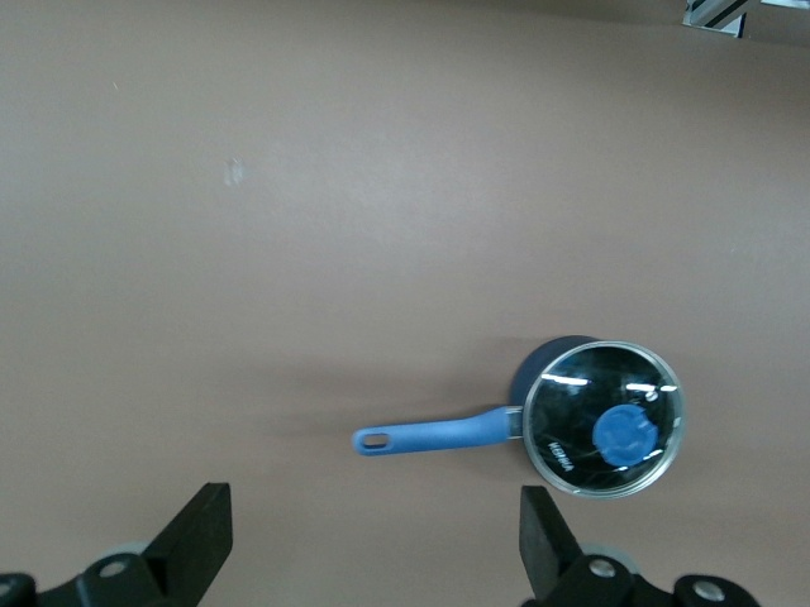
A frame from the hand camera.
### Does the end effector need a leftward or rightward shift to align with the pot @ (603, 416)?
right

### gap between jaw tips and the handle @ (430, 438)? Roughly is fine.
0.33 m

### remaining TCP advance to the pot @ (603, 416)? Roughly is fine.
0.30 m

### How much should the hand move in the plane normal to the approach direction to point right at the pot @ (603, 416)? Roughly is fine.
right 0.20 m / down 0.07 m

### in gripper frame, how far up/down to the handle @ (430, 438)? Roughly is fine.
down 0.10 m

